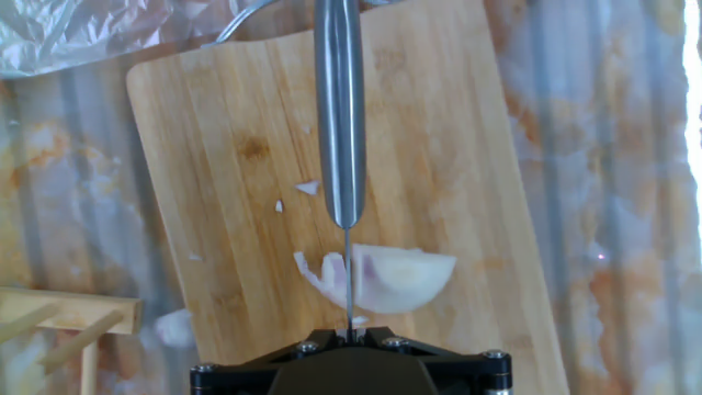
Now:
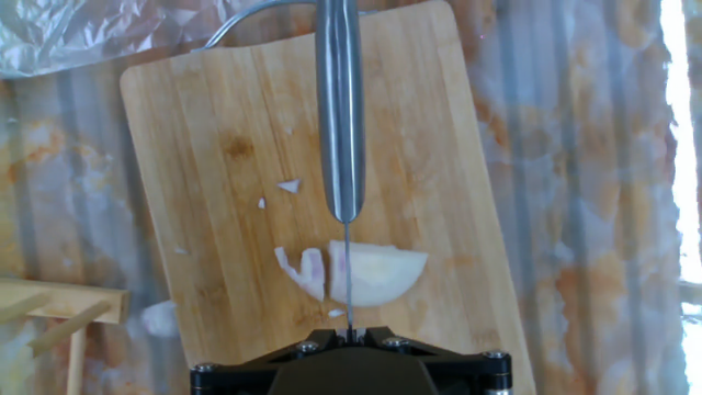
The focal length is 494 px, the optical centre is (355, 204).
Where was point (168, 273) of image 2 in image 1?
[182, 282]
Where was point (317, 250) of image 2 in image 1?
[339, 255]
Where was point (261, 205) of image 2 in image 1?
[278, 208]
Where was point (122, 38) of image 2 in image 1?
[128, 34]
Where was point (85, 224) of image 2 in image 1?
[93, 231]
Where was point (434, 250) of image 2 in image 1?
[463, 253]
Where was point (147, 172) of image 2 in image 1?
[158, 176]
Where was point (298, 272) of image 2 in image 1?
[320, 278]
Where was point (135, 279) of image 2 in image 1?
[148, 287]
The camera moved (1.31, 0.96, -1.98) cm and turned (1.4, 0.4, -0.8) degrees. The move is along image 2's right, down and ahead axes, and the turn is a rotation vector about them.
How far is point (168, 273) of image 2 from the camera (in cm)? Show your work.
In image 1: (182, 282)
Lens distortion: small
With the camera's turn undone = (182, 282) rotated by (-1.4, -0.4, 0.8) degrees = (176, 292)
Shift in y = 292 - 273 = 19 px
Pixels from centre = 292 - 204 = 88 px
Depth = (focal length × move down - pixels from centre × move ahead) / shift = (494 × 0.96 - 88 × (-1.98)) / 19 = (474.24 - (-174.24)) / 19 = 648.48 / 19 = 34.1 cm
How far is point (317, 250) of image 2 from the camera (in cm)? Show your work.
In image 1: (339, 255)
Lens distortion: small
With the camera's turn undone = (339, 255) rotated by (-1.4, -0.4, 0.8) degrees = (335, 267)
Shift in x = 335 - 317 = 18 px
Pixels from centre = 335 - 355 = -20 px
Depth = (focal length × move right - pixels from centre × move ahead) / shift = (494 × 1.31 - (-20) × (-1.98)) / 18 = (647.14 - 39.6) / 18 = 607.54 / 18 = 33.8 cm
